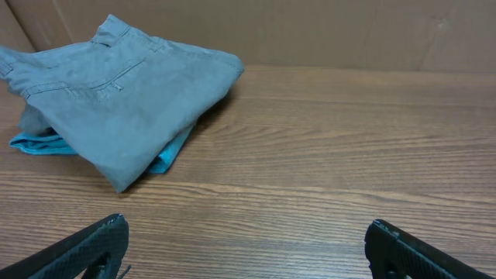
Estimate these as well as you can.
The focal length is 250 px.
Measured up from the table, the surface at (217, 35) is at 6 centimeters.
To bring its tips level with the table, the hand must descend 15 centimeters.
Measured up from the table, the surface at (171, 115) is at 6 centimeters.
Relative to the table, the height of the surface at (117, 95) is 7 centimeters.
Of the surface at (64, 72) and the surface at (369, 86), the surface at (369, 86) is lower.
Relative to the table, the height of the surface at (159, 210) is 0 centimeters.
